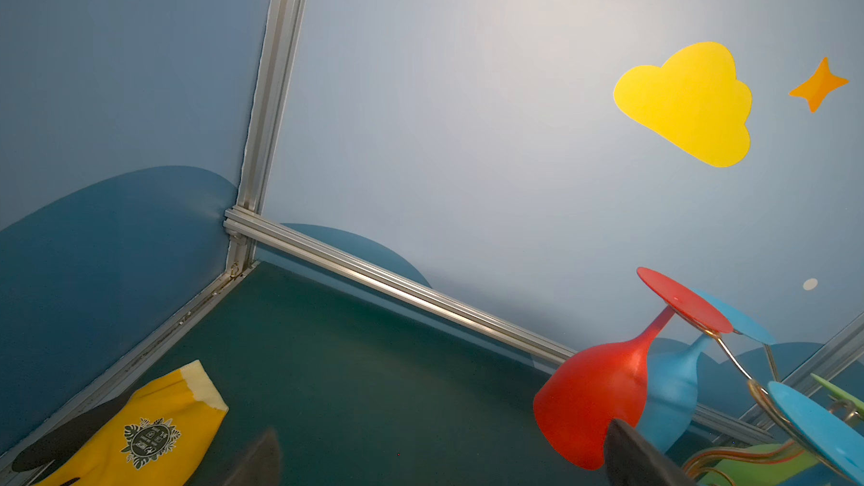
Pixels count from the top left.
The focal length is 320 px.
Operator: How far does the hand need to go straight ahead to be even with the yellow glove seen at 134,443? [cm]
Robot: 13.0
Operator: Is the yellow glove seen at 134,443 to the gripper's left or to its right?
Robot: left
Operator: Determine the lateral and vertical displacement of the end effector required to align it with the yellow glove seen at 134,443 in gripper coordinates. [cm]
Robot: 27.0 left, 18.0 down
